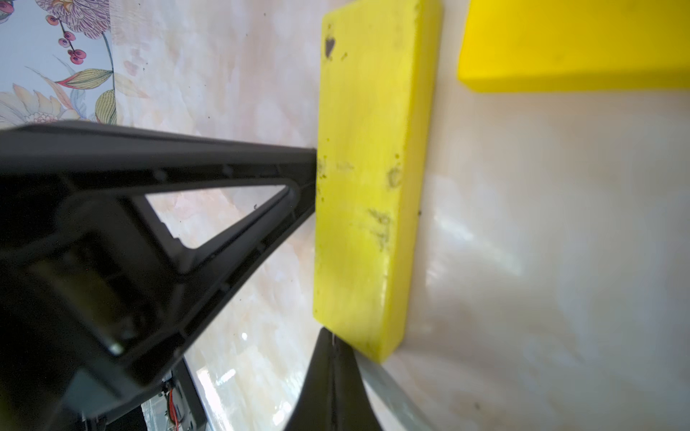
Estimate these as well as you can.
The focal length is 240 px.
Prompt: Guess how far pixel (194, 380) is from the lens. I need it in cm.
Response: 25.1 centimetres

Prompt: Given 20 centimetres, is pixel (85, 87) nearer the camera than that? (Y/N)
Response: N

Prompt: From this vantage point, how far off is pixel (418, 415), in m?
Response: 0.077 metres

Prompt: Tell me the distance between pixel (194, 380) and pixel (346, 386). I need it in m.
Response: 0.269 metres

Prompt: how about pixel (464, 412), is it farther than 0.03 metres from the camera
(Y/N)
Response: Y

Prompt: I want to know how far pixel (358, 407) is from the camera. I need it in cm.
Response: 6.0 centimetres

